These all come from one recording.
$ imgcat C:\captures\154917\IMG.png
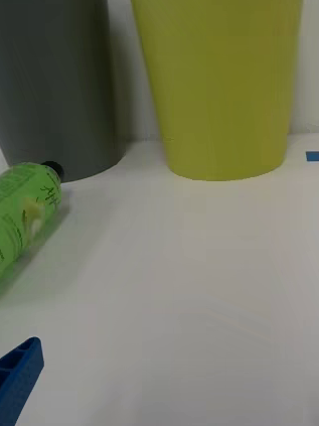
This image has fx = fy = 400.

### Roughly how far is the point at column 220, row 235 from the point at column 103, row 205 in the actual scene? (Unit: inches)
The 3D distance between the point at column 220, row 235 and the point at column 103, row 205 comes to 5.9 inches.

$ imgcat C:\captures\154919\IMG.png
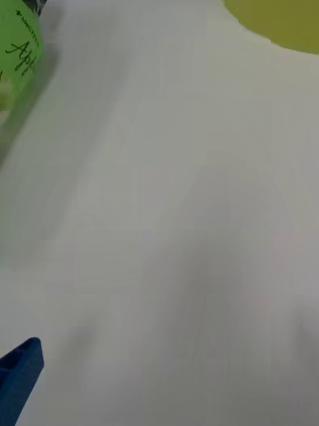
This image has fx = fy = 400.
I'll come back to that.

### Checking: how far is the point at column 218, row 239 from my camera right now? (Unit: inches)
Relative to the camera, the point at column 218, row 239 sits at a depth of 9.1 inches.

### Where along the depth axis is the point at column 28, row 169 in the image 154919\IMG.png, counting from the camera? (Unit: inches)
In camera coordinates, the point at column 28, row 169 in the image 154919\IMG.png has a depth of 10.1 inches.

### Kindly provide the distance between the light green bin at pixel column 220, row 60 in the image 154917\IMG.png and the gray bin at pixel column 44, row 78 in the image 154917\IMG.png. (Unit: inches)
The 3D distance between the light green bin at pixel column 220, row 60 in the image 154917\IMG.png and the gray bin at pixel column 44, row 78 in the image 154917\IMG.png comes to 7.9 inches.

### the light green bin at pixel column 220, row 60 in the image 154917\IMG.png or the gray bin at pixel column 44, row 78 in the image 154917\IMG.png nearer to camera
Weighing the light green bin at pixel column 220, row 60 in the image 154917\IMG.png against the gray bin at pixel column 44, row 78 in the image 154917\IMG.png for camera distance, the nearer is the light green bin.

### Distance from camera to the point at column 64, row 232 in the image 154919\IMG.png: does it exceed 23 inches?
no

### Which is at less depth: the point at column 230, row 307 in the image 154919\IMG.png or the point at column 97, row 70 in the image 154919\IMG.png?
The nearer to the camera, of the point at column 230, row 307 in the image 154919\IMG.png and the point at column 97, row 70 in the image 154919\IMG.png, is the point at column 230, row 307 in the image 154919\IMG.png.

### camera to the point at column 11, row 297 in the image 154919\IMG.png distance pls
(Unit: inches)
The photo places the point at column 11, row 297 in the image 154919\IMG.png at a depth of 8.6 inches.

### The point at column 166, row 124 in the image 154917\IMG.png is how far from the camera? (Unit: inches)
Relative to the camera, the point at column 166, row 124 in the image 154917\IMG.png sits at a depth of 18.8 inches.

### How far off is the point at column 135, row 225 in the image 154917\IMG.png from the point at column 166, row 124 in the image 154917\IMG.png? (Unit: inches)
The actual distance between the point at column 166, row 124 in the image 154917\IMG.png and the point at column 135, row 225 in the image 154917\IMG.png is close to 5.8 inches.

